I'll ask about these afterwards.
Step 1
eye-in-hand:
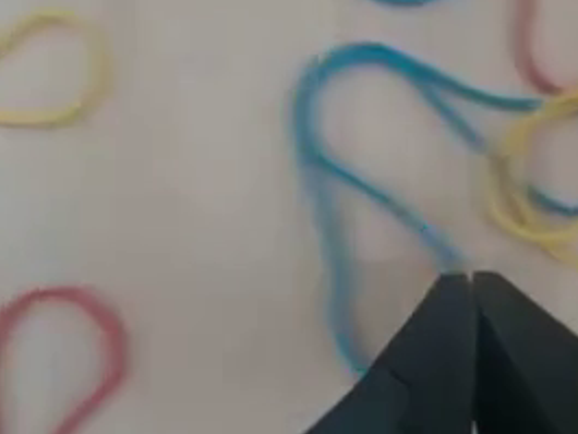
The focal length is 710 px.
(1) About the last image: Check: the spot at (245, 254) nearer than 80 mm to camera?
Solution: No
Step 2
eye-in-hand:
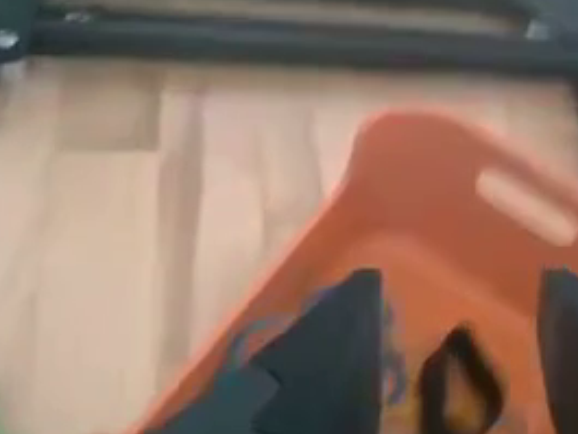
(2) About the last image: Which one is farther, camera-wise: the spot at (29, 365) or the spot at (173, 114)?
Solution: The spot at (173, 114)
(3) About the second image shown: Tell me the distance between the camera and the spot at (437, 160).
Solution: 292 mm
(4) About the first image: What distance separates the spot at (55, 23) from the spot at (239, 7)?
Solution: 43 mm
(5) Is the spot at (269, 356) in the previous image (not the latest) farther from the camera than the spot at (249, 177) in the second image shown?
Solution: No
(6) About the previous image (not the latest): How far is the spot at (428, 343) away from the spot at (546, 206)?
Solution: 86 mm
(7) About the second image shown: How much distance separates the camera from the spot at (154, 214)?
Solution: 330 mm
